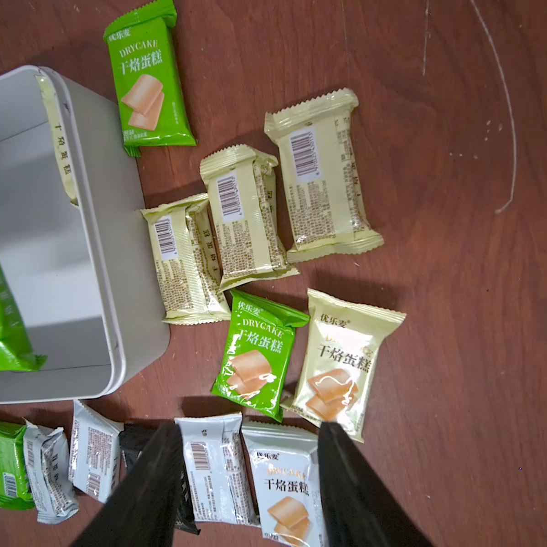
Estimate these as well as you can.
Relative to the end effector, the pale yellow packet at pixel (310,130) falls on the right.
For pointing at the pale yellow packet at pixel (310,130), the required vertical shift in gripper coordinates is up.
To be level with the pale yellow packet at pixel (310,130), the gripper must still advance 0.123 metres.
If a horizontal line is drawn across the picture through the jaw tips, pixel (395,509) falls below it.
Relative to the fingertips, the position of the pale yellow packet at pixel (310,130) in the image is higher.
